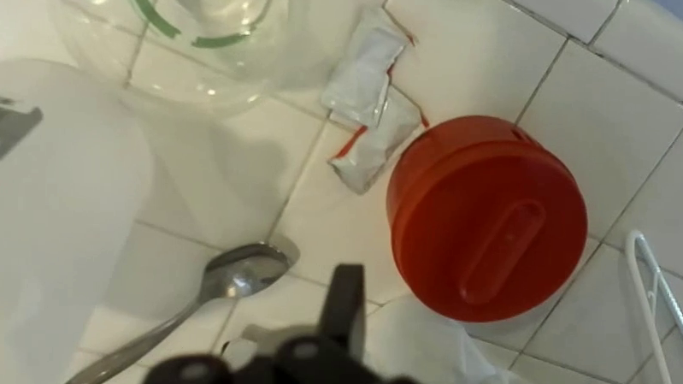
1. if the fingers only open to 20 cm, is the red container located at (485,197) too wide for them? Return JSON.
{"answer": false}
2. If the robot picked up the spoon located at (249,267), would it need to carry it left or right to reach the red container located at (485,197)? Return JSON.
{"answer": "right"}
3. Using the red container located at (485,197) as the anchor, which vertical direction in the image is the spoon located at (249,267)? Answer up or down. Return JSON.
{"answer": "down"}
